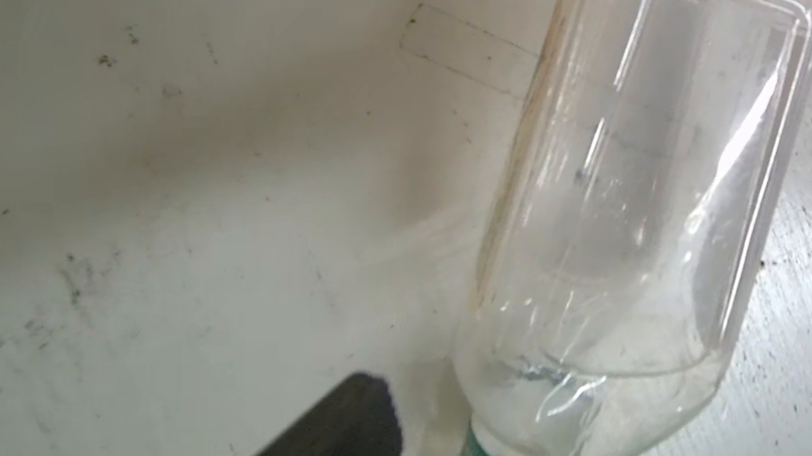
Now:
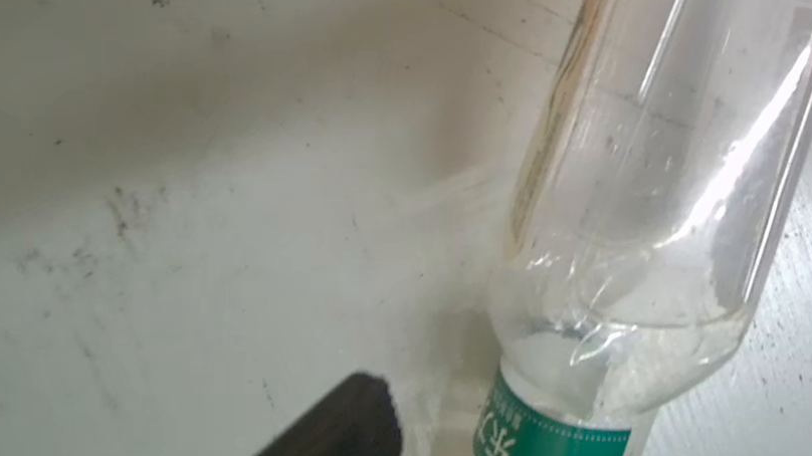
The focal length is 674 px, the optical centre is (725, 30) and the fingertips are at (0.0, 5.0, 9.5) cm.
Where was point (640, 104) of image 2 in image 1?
[609, 139]
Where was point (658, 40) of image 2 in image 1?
[615, 77]
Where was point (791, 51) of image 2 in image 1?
[762, 78]
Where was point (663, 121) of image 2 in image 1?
[640, 152]
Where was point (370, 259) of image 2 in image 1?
[336, 312]
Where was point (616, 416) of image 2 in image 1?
out of view
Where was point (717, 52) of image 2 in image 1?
[692, 78]
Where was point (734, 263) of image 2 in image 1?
[707, 306]
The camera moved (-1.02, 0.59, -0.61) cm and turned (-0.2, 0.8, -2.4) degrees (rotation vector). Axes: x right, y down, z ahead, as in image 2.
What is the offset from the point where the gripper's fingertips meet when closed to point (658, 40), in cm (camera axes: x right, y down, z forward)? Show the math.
Same point in image 1: (615, 77)
Lens distortion: small
With the camera's turn undone = (615, 77) rotated by (0.2, -0.8, 2.4) degrees = (604, 70)
Parallax in x = 604 − 658 = -54 px
Pixels from centre = 604 − 725 = -121 px
Depth = (focal length × move right − pixels from centre × move ahead) ÷ parallax = (674 × (-1.02) − (-121) × (-0.61)) ÷ (-54) = (-687.48 − 73.81) ÷ (-54) = -761.29 ÷ (-54) = 14.1 cm
Right of the camera = (x − centre x) × depth ÷ focal length = (658 − 725) × 14.1 ÷ 674 = -1.4 cm
Down from the camera = (y − centre y) × depth ÷ focal length = (40 − 30) × 14.1 ÷ 674 = 0.2 cm
From the fingertips = (right, down, depth) − fingertips = (-1.4, 0.2, 14.1) − (0.0, 5.0, 9.5) = (-1.4, -4.8, 4.6) cm
Would closing now pinch that exact spot? no
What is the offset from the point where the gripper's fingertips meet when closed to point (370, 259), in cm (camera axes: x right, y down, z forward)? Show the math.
Same point in image 1: (336, 312)
Lens distortion: small
With the camera's turn undone = (336, 312) rotated by (0.2, -0.8, 2.4) degrees = (312, 295)
Parallax in x = 312 − 370 = -58 px
Pixels from centre = 312 − 725 = -413 px
Depth = (focal length × move right − pixels from centre × move ahead) ÷ parallax = (674 × (-1.02) − (-413) × (-0.61)) ÷ (-58) = (-687.48 − 251.93) ÷ (-58) = -939.41 ÷ (-58) = 16.2 cm
Right of the camera ≈ -8.5 cm
Down from the camera ≈ 5.2 cm
From the fingertips = (right, down, depth) − fingertips = (-8.5, 5.2, 16.2) − (0.0, 5.0, 9.5) = (-8.5, 0.2, 6.7) cm
Would closing now pinch that exact spot? no
